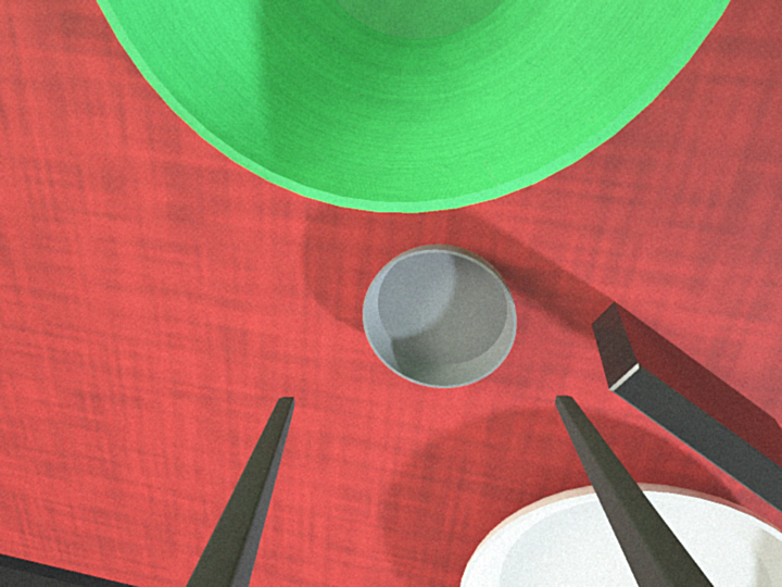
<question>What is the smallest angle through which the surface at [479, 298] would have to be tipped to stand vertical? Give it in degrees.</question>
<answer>90 deg</answer>
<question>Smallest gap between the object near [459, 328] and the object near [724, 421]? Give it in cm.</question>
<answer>2.6 centimetres</answer>
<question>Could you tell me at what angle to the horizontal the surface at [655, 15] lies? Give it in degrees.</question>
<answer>59 deg</answer>
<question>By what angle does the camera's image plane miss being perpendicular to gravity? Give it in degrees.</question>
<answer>27 deg</answer>
